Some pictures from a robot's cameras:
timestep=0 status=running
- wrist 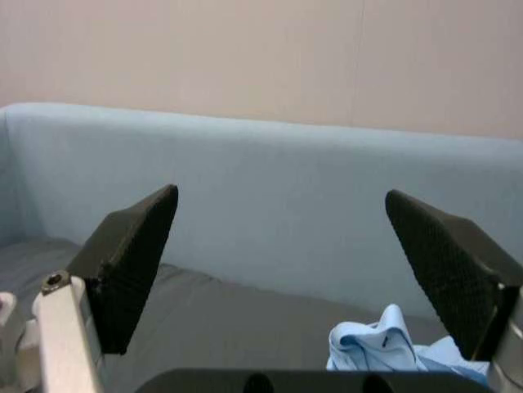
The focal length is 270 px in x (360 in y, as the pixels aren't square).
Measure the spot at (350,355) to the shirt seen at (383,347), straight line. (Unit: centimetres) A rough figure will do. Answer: 6
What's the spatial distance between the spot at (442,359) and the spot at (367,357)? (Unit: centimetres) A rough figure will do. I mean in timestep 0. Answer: 11
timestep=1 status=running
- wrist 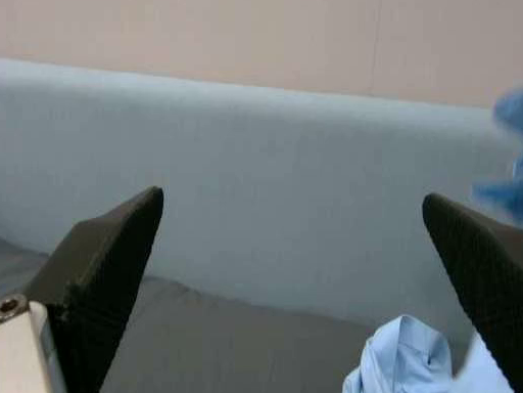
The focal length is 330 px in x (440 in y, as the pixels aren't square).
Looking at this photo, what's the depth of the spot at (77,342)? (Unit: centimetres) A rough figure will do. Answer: 8
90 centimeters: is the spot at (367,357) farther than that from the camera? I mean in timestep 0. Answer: no
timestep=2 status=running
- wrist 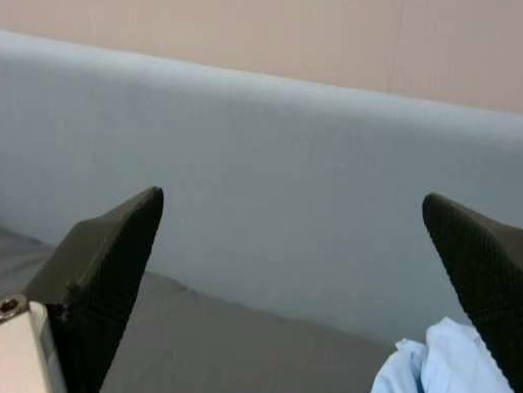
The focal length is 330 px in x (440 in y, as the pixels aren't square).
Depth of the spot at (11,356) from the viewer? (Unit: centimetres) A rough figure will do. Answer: 7
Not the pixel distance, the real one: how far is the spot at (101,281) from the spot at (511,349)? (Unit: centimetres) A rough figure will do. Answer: 11
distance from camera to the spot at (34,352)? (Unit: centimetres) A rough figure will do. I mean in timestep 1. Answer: 6
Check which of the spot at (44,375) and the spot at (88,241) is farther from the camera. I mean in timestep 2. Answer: spot at (88,241)
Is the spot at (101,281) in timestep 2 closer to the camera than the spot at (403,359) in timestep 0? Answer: yes
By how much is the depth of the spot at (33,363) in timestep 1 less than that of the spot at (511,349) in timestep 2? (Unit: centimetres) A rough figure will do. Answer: 2
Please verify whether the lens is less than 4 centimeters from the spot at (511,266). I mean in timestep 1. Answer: no
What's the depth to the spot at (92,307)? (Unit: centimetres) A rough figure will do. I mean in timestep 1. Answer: 8
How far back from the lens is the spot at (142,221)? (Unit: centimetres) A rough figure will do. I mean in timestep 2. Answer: 11
